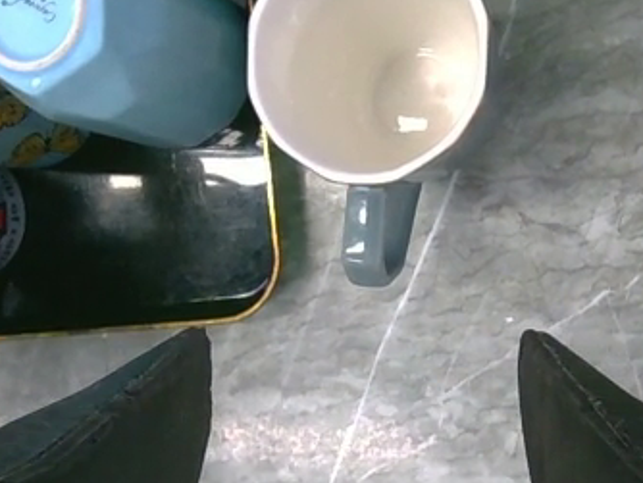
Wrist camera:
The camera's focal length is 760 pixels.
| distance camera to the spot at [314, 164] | 10in |
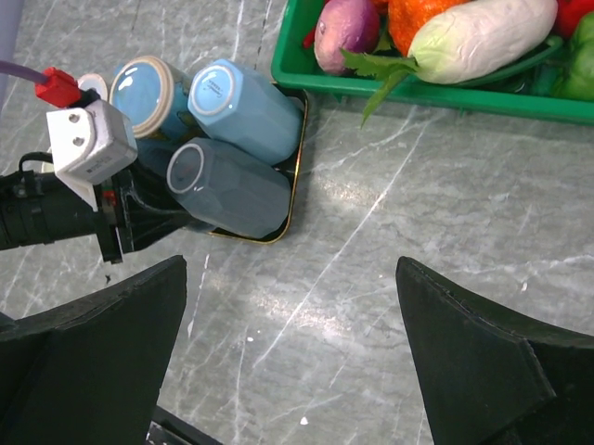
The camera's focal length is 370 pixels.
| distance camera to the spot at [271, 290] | 17in |
